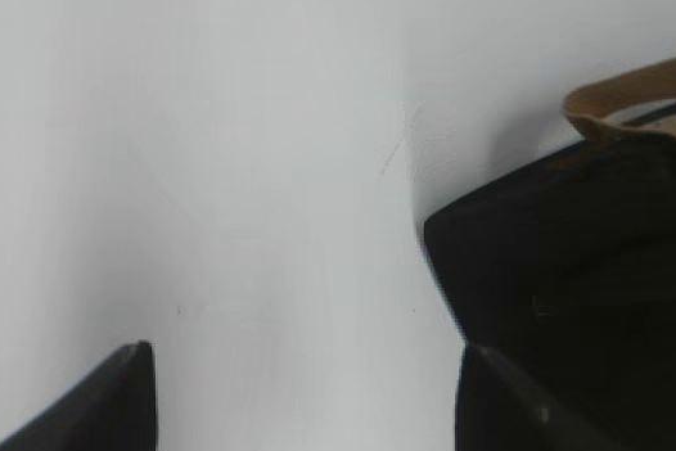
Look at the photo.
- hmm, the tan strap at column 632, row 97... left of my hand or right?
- Right!
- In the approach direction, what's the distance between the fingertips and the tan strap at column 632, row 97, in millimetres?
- Approximately 284 mm.
